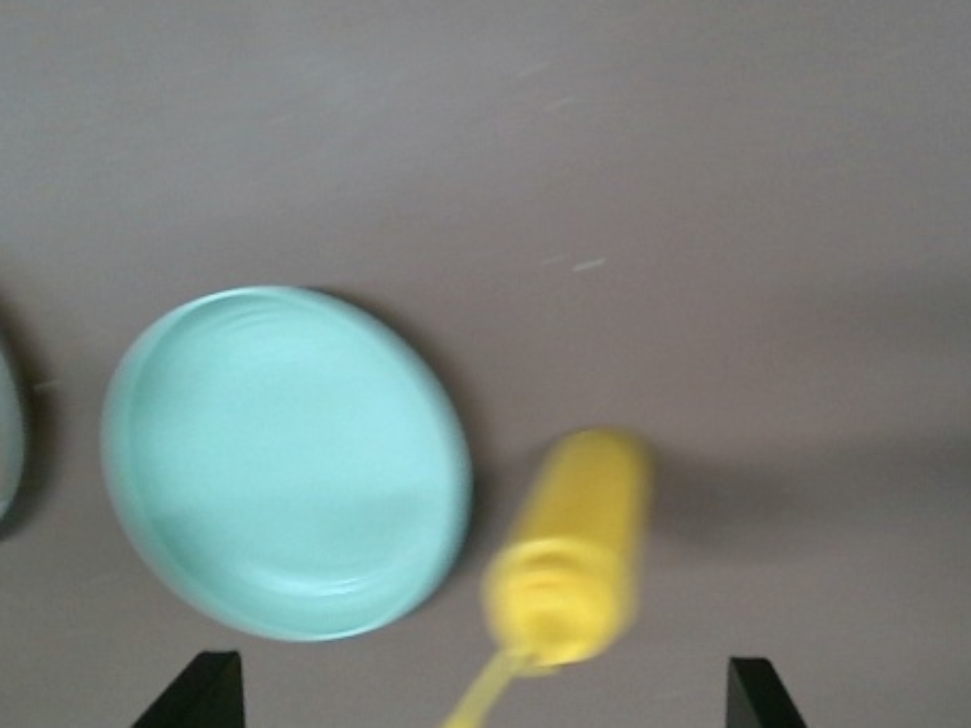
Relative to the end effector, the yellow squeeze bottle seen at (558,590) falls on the right.
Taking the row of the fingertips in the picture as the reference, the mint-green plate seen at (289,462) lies above it.
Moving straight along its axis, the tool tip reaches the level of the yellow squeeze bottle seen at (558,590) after 4.6 inches.
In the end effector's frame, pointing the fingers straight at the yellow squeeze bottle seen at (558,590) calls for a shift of 0.6 inches right and 1.1 inches down.
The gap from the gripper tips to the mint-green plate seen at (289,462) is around 12.6 inches.
